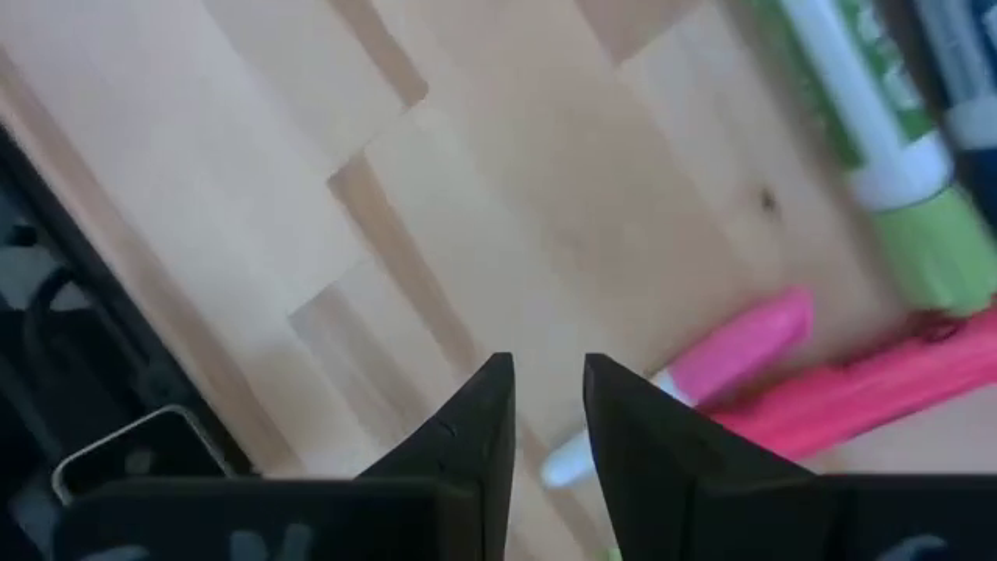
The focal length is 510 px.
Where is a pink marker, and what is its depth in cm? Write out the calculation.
Position in the image: (835, 402)
Edge pixels: (853, 363), (878, 426)
Apparent size = sqrt((878 - 853)^2 + (426 - 363)^2) = 68 px
True size: about 1.5 cm
Depth = focal length * true size / apparent size = 510 * 1.5 / 68 = 11.2 cm
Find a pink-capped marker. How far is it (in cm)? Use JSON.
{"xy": [725, 359], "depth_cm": 13.0}
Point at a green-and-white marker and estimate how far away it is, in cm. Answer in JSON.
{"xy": [838, 52], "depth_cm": 9.9}
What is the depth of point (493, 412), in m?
0.076
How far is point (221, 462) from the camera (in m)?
0.181
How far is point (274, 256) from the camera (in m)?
0.166
